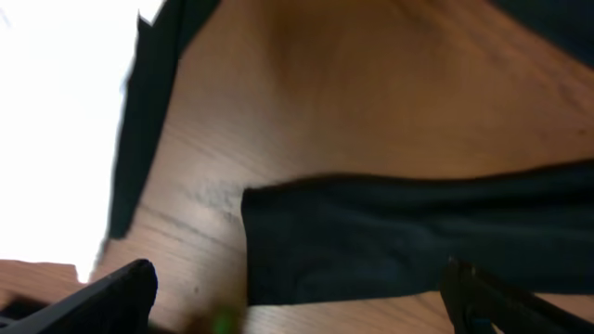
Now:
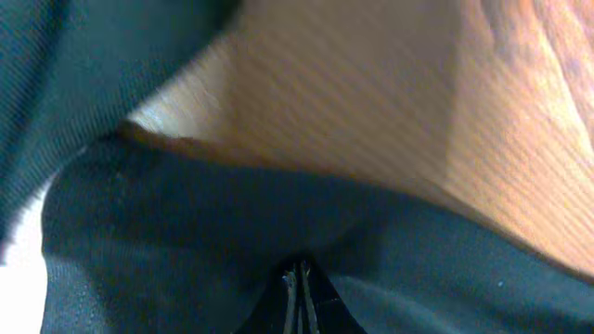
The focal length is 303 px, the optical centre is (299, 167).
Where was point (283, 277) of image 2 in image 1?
on the gripper
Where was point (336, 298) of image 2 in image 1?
on the gripper
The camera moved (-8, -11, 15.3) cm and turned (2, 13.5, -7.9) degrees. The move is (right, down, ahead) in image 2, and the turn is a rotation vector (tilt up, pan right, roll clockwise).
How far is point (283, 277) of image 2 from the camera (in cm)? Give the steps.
Match in image 1: it moves with the camera, so can't triangulate
Estimated depth ≈ 8.0 cm
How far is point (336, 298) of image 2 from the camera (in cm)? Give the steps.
Match in image 1: it moves with the camera, so can't triangulate
Estimated depth ≈ 6.9 cm
